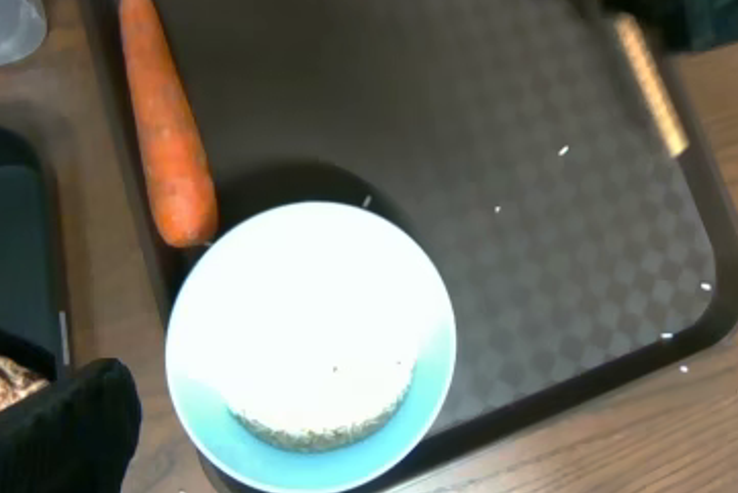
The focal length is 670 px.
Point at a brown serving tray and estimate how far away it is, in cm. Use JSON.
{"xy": [416, 88], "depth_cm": 36.4}
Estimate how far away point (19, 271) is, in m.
0.302
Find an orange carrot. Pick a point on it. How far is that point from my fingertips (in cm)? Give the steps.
Where the fingertips would meet: pixel (447, 393), depth: about 9.5 cm
Orange carrot: pixel (178, 181), depth: about 30.1 cm
Ahead = object depth - fingertip depth = 30.1 - 9.5 = 20.6 cm
Right of the fingertips: about -12.4 cm
Down from the fingertips: about -2.3 cm
Total distance = sqrt(ahead^2 + right^2 + down^2) = sqrt(20.6^2 + (-12.4)^2 + (-2.3)^2) = 24.2 cm
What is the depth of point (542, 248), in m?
0.360
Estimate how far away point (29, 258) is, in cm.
30.4
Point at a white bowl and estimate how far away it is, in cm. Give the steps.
Position in the image: (307, 240)
Opposite edges: (166, 349), (454, 349)
Span in the image = 454 - 166 = 288 px
Physical span: about 12.0 cm
Distance = focal length * physical span / span in the image = 670 * 12.0 / 288 = 27.9 cm
